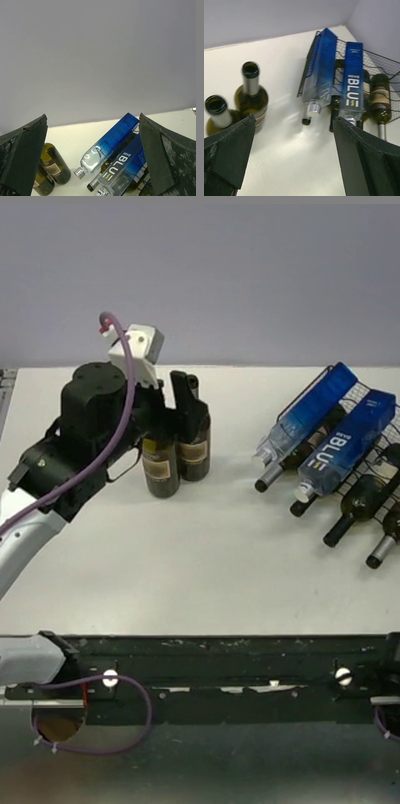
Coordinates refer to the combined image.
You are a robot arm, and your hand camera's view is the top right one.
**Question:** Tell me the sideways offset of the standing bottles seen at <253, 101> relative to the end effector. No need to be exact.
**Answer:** Left: 4 in.

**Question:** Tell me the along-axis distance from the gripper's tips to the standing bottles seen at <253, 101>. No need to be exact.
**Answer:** 5 in.

